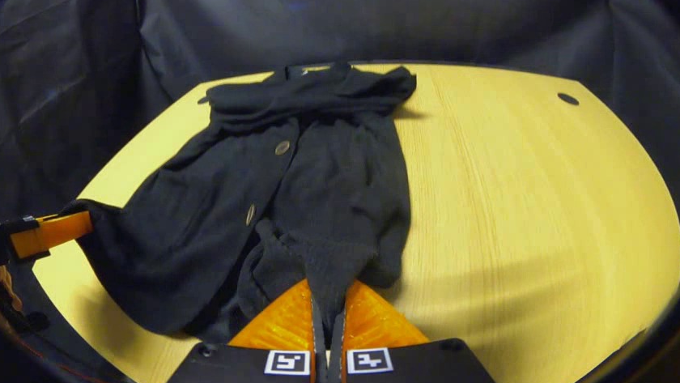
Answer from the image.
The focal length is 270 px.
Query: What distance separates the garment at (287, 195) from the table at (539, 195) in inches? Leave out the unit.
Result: 10.6
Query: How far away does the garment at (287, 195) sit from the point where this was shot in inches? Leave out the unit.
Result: 10.3
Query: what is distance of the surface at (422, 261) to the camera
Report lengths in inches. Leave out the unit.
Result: 8.0
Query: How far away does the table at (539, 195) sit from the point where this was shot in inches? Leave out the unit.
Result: 9.0
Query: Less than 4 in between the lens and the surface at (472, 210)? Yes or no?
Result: No
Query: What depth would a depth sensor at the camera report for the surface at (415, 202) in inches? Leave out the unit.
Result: 9.8
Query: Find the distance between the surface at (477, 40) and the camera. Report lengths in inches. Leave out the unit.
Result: 22.3
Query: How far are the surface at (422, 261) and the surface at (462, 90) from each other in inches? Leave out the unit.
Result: 14.8
